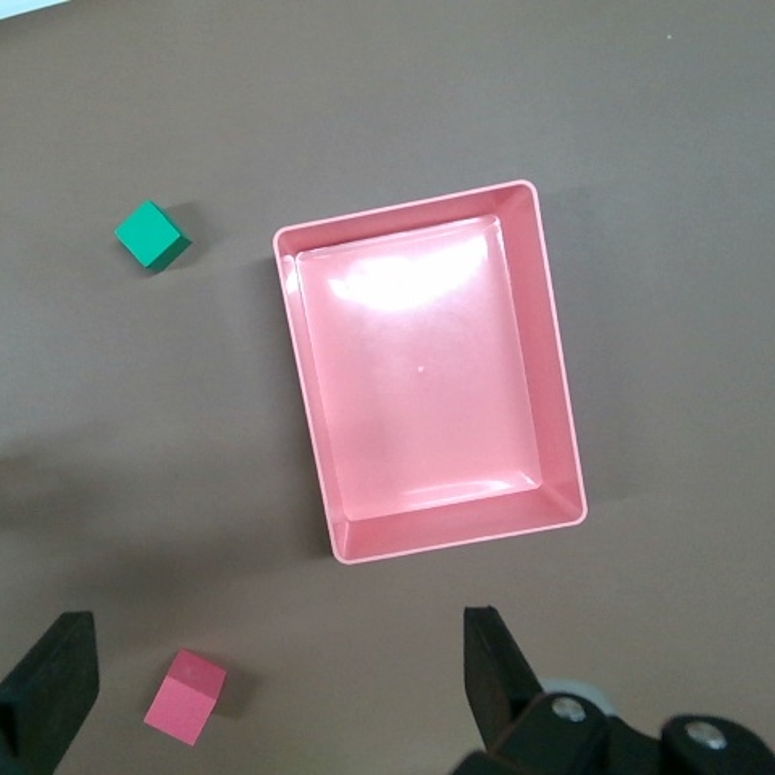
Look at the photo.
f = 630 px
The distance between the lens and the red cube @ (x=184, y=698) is 66.0 centimetres.
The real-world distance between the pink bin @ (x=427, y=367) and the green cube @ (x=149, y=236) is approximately 31.5 centimetres.
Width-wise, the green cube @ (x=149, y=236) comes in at 6.0 centimetres.
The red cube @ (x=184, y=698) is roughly 5.8 centimetres across.
